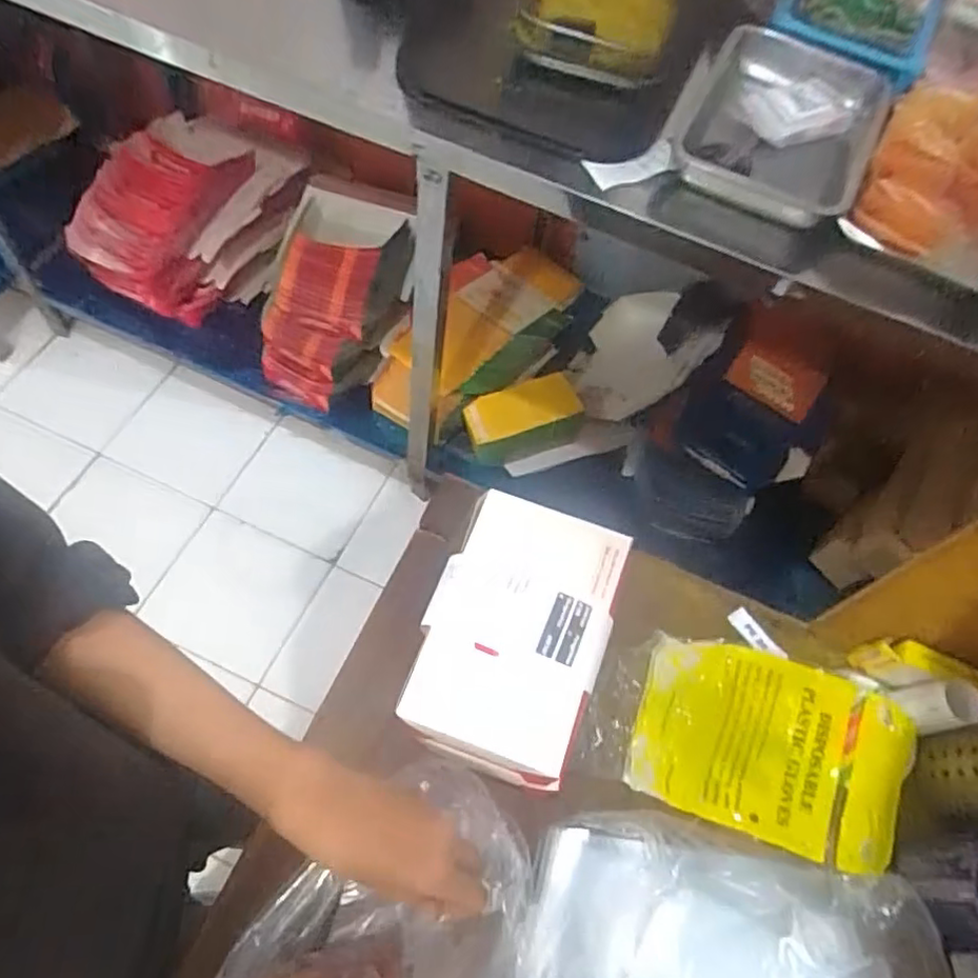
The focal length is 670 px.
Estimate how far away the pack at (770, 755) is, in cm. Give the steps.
Endpoints: (637, 710), (902, 793)
Physical span ≈ 22.4 cm
Apparent span = √((902 − 637)² + (793 − 710)²) = 278 px
Distance from the camera = focal length × physical span / apparent span = 670 × 22.4 / 278 = 54.0 cm
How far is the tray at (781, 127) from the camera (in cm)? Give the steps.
Endpoints: (680, 99), (864, 174)
Physical span ≈ 24.9 cm
Apparent span = √((864 − 680)² + (174 − 99)²) = 199 px
Distance from the camera = focal length × physical span / apparent span = 670 × 24.9 / 199 = 83.8 cm
